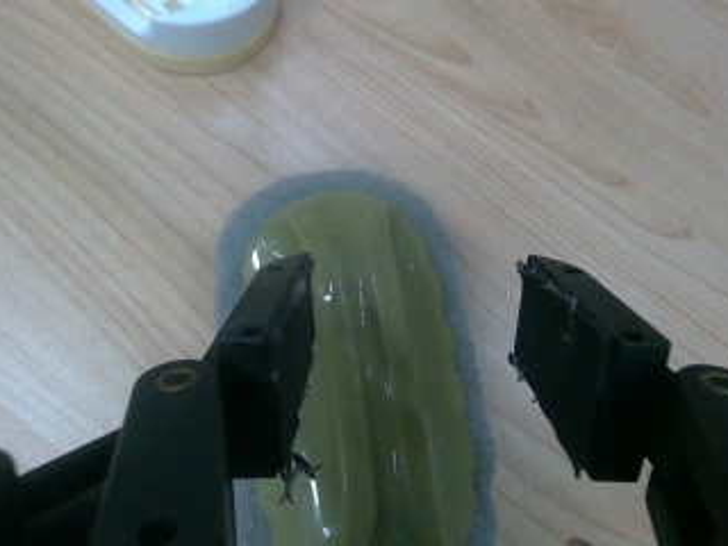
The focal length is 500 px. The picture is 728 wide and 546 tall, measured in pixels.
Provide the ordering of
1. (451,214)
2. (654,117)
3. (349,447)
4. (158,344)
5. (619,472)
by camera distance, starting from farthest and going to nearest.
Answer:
1. (654,117)
2. (451,214)
3. (158,344)
4. (349,447)
5. (619,472)

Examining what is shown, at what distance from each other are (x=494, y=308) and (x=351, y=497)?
0.283 feet

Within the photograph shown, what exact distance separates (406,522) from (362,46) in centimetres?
17.7

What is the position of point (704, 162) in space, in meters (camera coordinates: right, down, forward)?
(0.148, -0.048, 0.212)

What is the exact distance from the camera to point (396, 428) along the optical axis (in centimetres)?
13.9

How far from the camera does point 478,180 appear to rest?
19.6 centimetres

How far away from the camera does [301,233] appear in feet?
0.478

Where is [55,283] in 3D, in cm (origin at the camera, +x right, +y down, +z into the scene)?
(-10.3, 0.3, 16.5)

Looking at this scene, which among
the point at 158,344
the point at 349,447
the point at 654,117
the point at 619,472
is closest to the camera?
the point at 619,472

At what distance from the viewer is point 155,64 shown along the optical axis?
189 mm

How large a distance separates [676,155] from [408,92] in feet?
0.393

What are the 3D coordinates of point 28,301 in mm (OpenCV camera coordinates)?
(-111, 9, 163)

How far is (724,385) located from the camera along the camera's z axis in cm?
6.7

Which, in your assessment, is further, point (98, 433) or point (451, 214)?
point (451, 214)

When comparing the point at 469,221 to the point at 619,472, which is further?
the point at 469,221

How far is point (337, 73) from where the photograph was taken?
0.656 ft

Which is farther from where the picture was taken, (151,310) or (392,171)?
(392,171)

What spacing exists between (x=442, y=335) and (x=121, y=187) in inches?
4.88

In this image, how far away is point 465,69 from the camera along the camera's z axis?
208 mm

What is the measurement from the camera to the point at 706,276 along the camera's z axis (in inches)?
7.81

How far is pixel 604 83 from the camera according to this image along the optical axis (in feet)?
0.710

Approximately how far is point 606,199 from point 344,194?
4.55 inches

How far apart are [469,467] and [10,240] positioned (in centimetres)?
16.7
